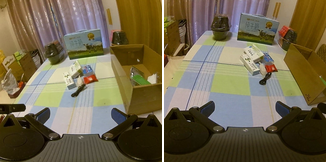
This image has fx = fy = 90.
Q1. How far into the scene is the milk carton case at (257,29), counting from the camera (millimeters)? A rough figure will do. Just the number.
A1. 562

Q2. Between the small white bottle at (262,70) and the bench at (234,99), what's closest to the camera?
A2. bench

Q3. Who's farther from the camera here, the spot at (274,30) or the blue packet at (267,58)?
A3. spot at (274,30)

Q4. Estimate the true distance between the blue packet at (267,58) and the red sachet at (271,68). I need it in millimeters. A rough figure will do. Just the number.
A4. 61

